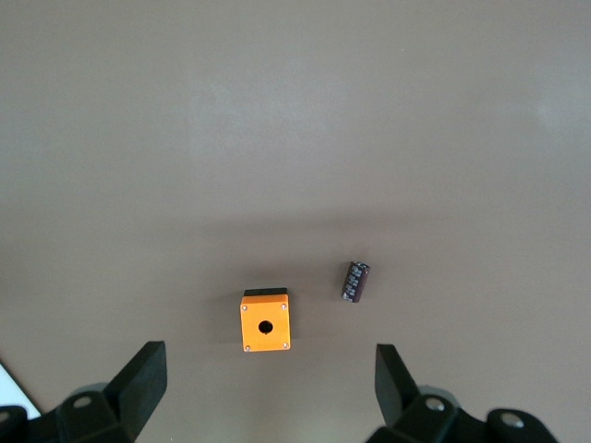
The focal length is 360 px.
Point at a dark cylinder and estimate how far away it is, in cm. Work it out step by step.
Pixel: (358, 281)
Edges: (349, 301), (361, 262)
Apparent span = sqrt((361 - 349)**2 + (301 - 262)**2) = 41 px
Real span ~ 6.6 cm
Distance from the camera = focal length * real span / apparent span = 360 * 6.6 / 41 = 58.0 cm
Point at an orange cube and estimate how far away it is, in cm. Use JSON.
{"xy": [265, 325], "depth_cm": 54.7}
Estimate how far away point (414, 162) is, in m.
0.57
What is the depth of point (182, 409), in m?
0.63
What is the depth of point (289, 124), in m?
0.55
